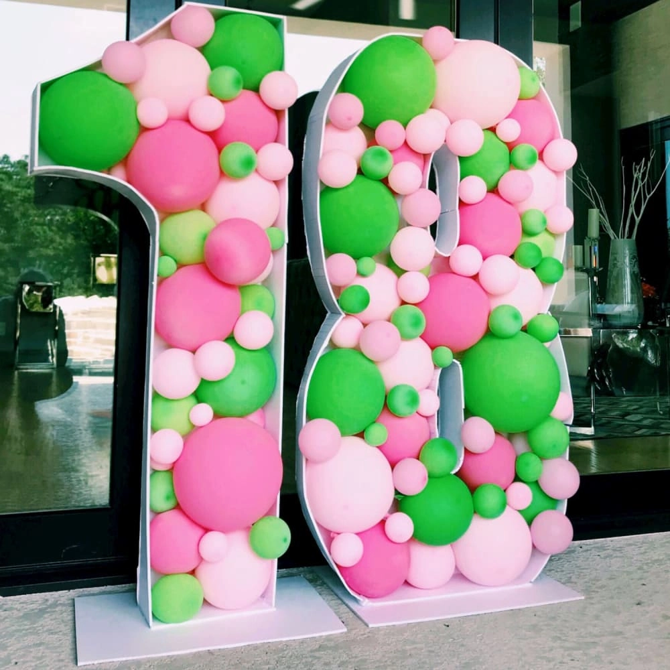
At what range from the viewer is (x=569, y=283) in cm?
242

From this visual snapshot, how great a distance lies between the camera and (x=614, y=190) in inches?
98.7

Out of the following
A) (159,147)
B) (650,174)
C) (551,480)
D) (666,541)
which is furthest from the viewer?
(650,174)

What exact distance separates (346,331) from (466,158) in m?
0.52

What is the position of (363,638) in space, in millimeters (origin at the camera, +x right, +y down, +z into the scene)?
(58, 614, 1515)

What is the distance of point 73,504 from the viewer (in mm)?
1833

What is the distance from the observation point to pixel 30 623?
157 centimetres

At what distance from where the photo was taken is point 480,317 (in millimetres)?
1734

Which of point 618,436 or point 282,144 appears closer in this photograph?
point 282,144

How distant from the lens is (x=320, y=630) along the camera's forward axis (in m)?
1.54

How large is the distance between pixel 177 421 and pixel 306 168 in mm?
621

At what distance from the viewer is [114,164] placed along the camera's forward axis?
1.53 m

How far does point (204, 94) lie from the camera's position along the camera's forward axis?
156cm

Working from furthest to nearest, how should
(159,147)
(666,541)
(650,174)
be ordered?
(650,174), (666,541), (159,147)

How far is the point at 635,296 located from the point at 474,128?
1091mm

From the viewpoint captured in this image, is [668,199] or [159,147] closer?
[159,147]

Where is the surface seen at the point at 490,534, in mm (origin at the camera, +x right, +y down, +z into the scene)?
(362, 465, 1744)

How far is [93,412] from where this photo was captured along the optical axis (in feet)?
6.05

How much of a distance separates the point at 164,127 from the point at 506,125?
807 mm

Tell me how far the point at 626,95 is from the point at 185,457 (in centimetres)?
200

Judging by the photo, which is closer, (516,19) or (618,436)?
(516,19)

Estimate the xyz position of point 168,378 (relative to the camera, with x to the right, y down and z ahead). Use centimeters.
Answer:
(-34, 9, 151)

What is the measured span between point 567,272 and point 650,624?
1179 mm
